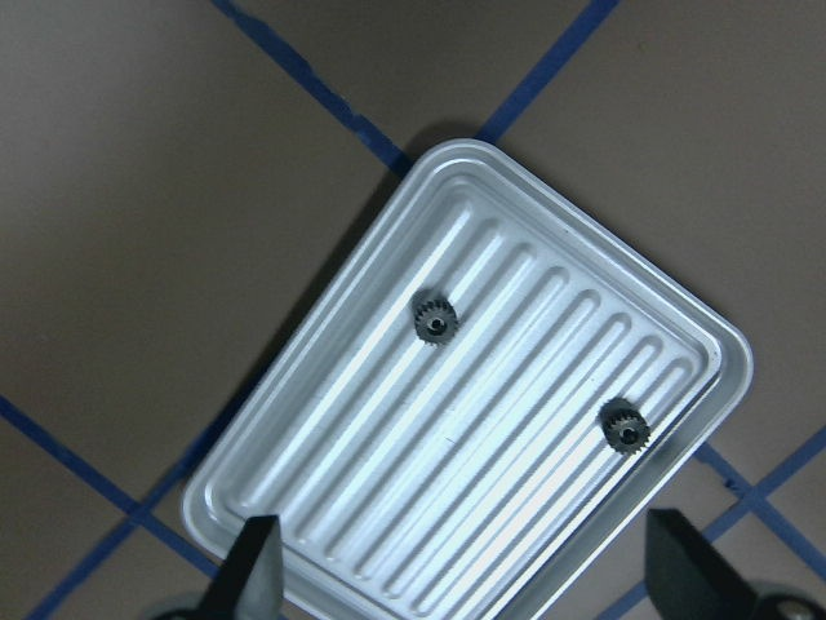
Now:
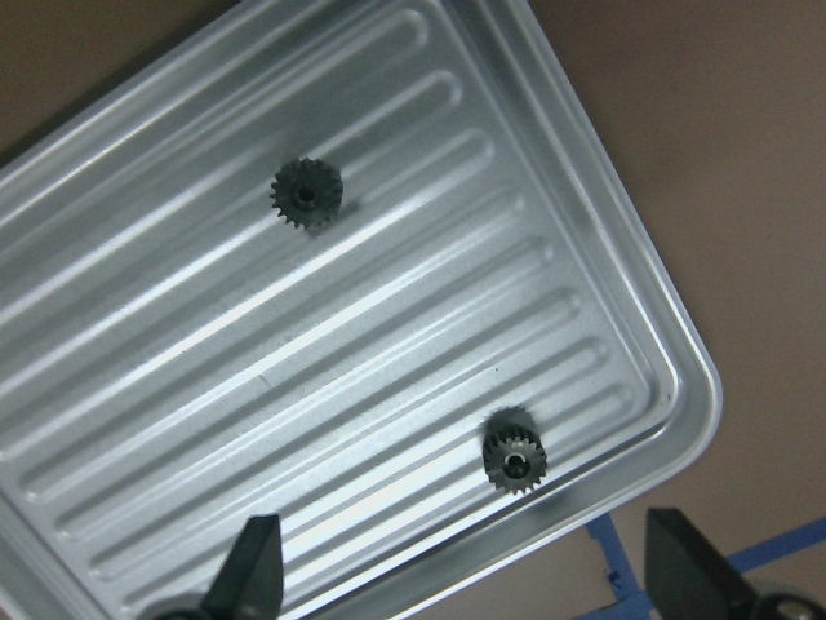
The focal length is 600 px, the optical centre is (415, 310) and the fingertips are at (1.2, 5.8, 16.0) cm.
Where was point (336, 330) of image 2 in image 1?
[481, 393]
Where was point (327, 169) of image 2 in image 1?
[442, 304]
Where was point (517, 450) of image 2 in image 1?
[625, 425]
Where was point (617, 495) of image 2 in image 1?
[705, 429]
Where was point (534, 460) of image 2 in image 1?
[639, 428]
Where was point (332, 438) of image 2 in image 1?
[504, 460]
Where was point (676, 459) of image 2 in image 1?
[736, 392]
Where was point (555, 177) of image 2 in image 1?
[582, 251]
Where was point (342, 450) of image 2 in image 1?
[513, 464]
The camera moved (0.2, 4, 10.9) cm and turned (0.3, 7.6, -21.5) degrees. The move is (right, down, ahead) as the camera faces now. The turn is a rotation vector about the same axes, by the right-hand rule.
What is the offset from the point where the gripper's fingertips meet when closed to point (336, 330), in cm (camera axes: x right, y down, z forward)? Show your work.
Match in image 1: (481, 393)
Lens distortion: small
Corrected for the turn = (481, 393) rotated by (-0.3, -7.6, 21.5) degrees = (368, 400)
Shift in y = 400 - 330 = 70 px
Pixels from centre = 400 - 310 = 90 px
Depth = (focal length * move down - pixels from centre * move ahead) / shift = (600 * 4 - 90 * 10.9) / 70 = (2400 - 981) / 70 = 1419 / 70 = 20.3 cm
Right of the camera = (x - centre x) * depth / focal length = (336 - 415) * 20.3 / 600 = -2.7 cm
Down from the camera = (y - centre y) * depth / focal length = (330 - 310) * 20.3 / 600 = 0.7 cm
Offset = (right, down, depth) - fingertips = (-2.7, 0.7, 20.3) - (1.2, 5.8, 16.0) = (-3.9, -5.1, 4.3) cm
Would the fingertips close on that exact spot? no
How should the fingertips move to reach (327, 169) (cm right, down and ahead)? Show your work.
Match in image 1: (442, 304)
Lens distortion: small
Corrected for the turn = (442, 304) rotated by (-0.3, -7.6, 21.5) degrees = (364, 303)
Shift in y = 303 - 169 = 134 px
Pixels from centre = 303 - 310 = -7 px
Depth = (focal length * move down - pixels from centre * move ahead) / shift = (600 * 4 - (-7) * 10.9) / 134 = (2400 - (-76.3)) / 134 = 2476.3 / 134 = 18.5 cm
Right of the camera = (x - centre x) * depth / focal length = (327 - 415) * 18.5 / 600 = -2.7 cm
Down from the camera = (y - centre y) * depth / focal length = (169 - 310) * 18.5 / 600 = -4.3 cm
Offset = (right, down, depth) - fingertips = (-2.7, -4.3, 18.5) - (1.2, 5.8, 16.0) = (-3.9, -10.1, 2.5) cm
Would the fingertips close on that exact spot? no
